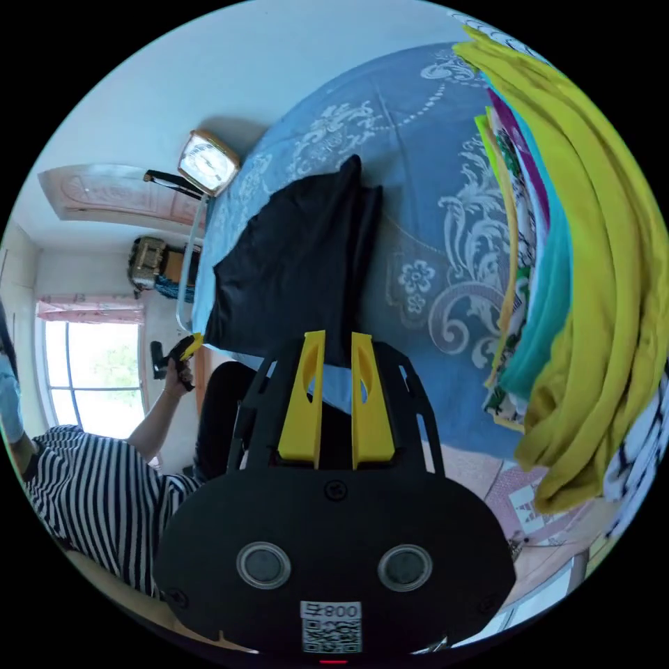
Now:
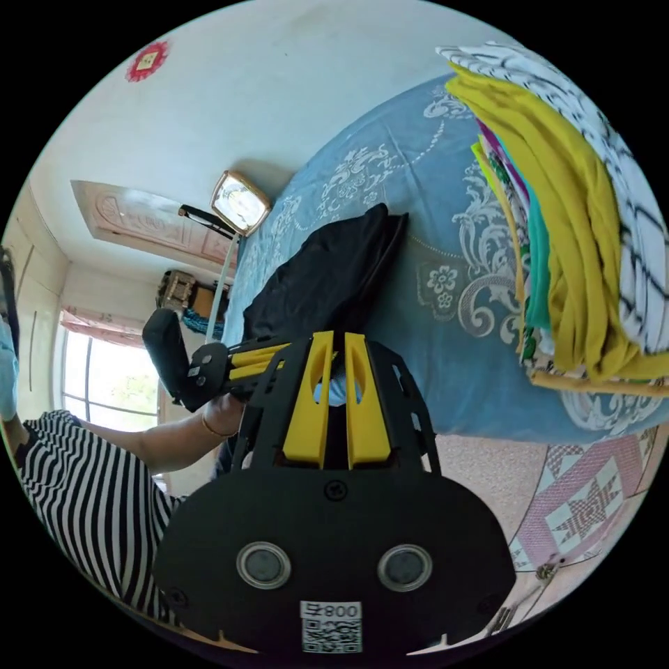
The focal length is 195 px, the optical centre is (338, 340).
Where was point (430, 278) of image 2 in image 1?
[402, 273]
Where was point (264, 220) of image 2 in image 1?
[233, 179]
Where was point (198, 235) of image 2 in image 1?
[166, 199]
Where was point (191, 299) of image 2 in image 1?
[163, 265]
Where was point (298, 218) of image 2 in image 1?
[266, 180]
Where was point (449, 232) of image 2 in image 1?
[433, 218]
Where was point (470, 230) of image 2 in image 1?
[458, 220]
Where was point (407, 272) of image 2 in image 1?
[377, 262]
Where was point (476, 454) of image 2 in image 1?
hidden
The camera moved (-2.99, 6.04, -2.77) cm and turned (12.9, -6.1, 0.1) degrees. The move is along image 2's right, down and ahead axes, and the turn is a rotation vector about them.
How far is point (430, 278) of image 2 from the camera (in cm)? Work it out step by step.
Same point in image 1: (402, 273)
Lens distortion: too large to triangulate
Depth by eye ≈ 26.7 cm
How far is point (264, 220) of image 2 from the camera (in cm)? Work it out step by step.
Same point in image 1: (233, 179)
Lens distortion: too large to triangulate
Depth by eye ≈ 110.2 cm
